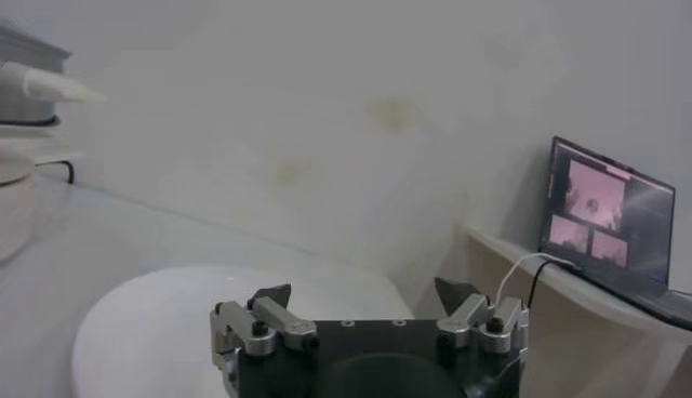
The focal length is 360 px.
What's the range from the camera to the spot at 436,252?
The spot at 436,252 sits about 79.8 cm away.
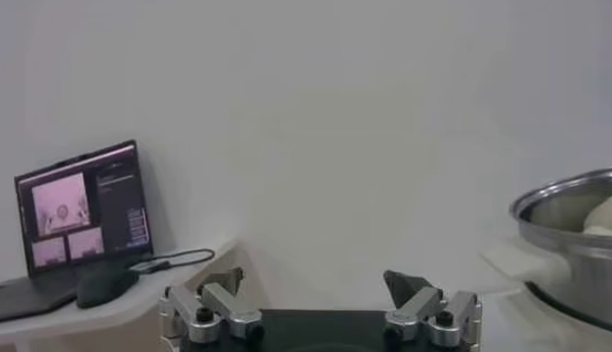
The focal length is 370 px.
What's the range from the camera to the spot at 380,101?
The spot at 380,101 sits about 70.6 cm away.
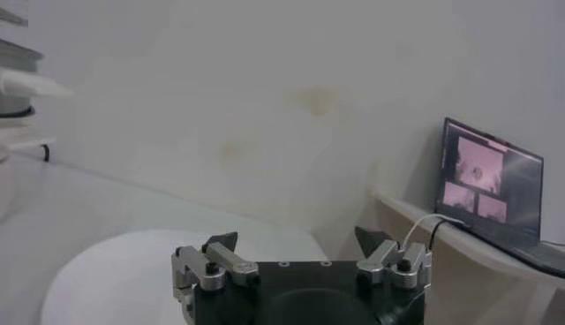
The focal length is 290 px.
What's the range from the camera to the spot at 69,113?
The spot at 69,113 sits about 60.4 cm away.
